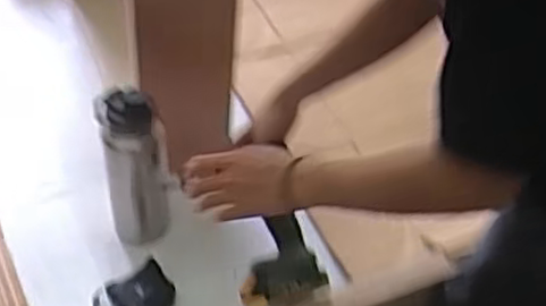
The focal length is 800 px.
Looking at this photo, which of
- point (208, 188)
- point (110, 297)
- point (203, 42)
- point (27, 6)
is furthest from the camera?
point (27, 6)

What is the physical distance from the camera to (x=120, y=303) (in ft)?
3.632

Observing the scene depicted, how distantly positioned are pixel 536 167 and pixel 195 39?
1.512ft

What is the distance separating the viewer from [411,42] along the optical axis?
39.89 inches

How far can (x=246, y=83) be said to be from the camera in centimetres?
148.7

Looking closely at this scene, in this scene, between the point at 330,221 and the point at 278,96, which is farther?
the point at 330,221

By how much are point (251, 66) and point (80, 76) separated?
1.170 feet

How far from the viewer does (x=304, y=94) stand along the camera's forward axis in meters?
1.086

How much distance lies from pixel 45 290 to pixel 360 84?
52.5 centimetres

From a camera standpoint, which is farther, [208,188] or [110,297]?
[110,297]

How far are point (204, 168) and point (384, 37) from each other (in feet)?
0.955

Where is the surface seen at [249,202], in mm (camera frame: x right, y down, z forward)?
(-27, 55, 893)

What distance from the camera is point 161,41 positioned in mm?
1002

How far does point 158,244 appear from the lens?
123.3 centimetres

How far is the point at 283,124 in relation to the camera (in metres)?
1.122

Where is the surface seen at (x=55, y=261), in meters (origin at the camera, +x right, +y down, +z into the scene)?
(-0.330, 0.164, 1.202)

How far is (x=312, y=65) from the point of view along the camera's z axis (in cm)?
105.1

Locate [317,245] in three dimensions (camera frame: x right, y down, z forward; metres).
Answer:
(0.063, 0.131, 1.139)

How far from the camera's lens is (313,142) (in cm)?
115.8

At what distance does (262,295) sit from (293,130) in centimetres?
23.4

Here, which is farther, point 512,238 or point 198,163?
point 512,238

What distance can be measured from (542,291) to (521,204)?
0.515 ft

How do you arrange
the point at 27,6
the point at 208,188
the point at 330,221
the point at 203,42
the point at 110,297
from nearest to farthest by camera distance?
1. the point at 208,188
2. the point at 203,42
3. the point at 110,297
4. the point at 330,221
5. the point at 27,6
